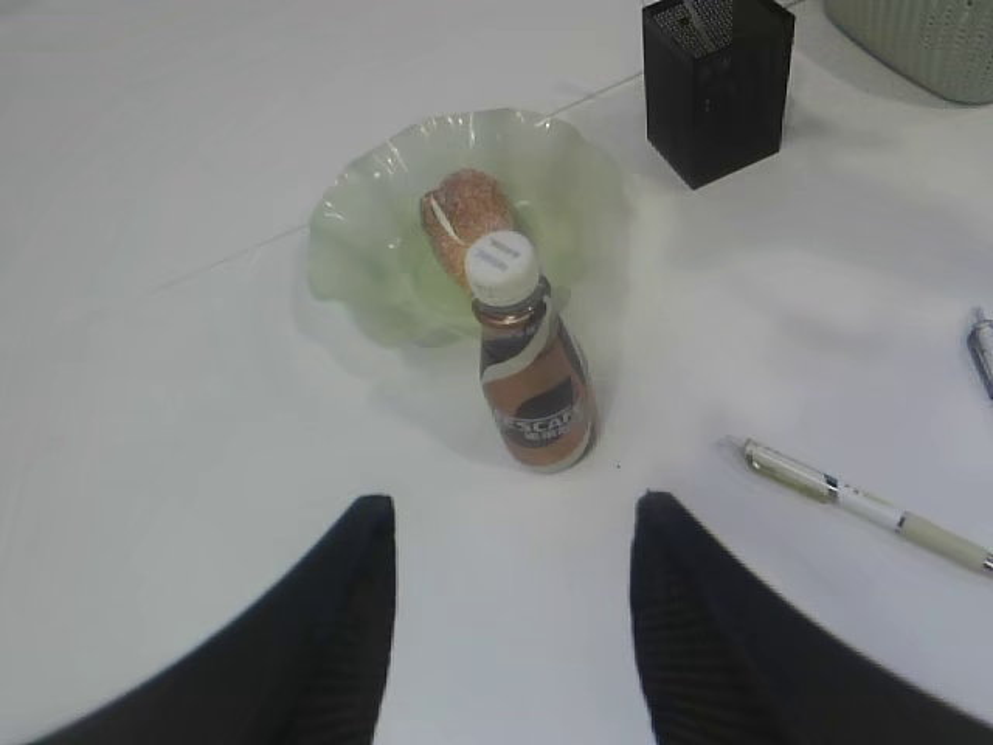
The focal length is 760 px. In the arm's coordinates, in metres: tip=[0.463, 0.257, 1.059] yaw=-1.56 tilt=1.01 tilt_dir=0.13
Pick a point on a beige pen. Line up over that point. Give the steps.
Beige pen: at (818, 485)
Spot straight below the gripper: below the image
Error right in the image: about 0.116 m
Error up in the image: about 0.137 m
Image right, in the arm's axes = (cos(yaw), sin(yaw)) = (cos(-1.56), sin(-1.56)) = (0.011, -1.000)
Image up, in the arm's axes = (-sin(yaw), cos(yaw)) = (1.000, 0.011)
Move = error right * image right + error up * image up = 0.116 * (0.011, -1.000) + 0.137 * (1.000, 0.011) = (0.138, -0.114) m
Target = tip + move = (0.463, 0.257) + (0.138, -0.114) = (0.601, 0.143) m
Length of the move = sqrt(0.138^2 + (-0.114)^2) = 0.179 m
Lined up already (within 0.02 m)? 0.179 >= 0.02, so no
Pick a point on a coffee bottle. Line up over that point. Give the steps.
Coffee bottle: at (532, 365)
Spot straight below the gripper: below the image
Error right in the image: about -0.021 m
Error up in the image: about 0.164 m
Image right, in the arm's axes = (cos(yaw), sin(yaw)) = (cos(-1.56), sin(-1.56)) = (0.011, -1.000)
Image up, in the arm's axes = (-sin(yaw), cos(yaw)) = (1.000, 0.011)
Move = error right * image right + error up * image up = -0.021 * (0.011, -1.000) + 0.164 * (1.000, 0.011) = (0.164, 0.023) m
Target = tip + move = (0.463, 0.257) + (0.164, 0.023) = (0.627, 0.280) m
Length of the move = sqrt(0.164^2 + 0.023^2) = 0.166 m
Lined up already (within 0.02 m)? 0.166 >= 0.02, so no
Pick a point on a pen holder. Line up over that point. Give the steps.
Pen holder: at (716, 53)
Spot straight below the gripper: below the image
Error right in the image: about 0.096 m
Error up in the image: about 0.379 m
Image right, in the arm's axes = (cos(yaw), sin(yaw)) = (cos(-1.56), sin(-1.56)) = (0.011, -1.000)
Image up, in the arm's axes = (-sin(yaw), cos(yaw)) = (1.000, 0.011)
Move = error right * image right + error up * image up = 0.096 * (0.011, -1.000) + 0.379 * (1.000, 0.011) = (0.380, -0.092) m
Target = tip + move = (0.463, 0.257) + (0.380, -0.092) = (0.843, 0.165) m
Length of the move = sqrt(0.380^2 + (-0.092)^2) = 0.391 m
Lined up already (within 0.02 m)? 0.391 >= 0.02, so no
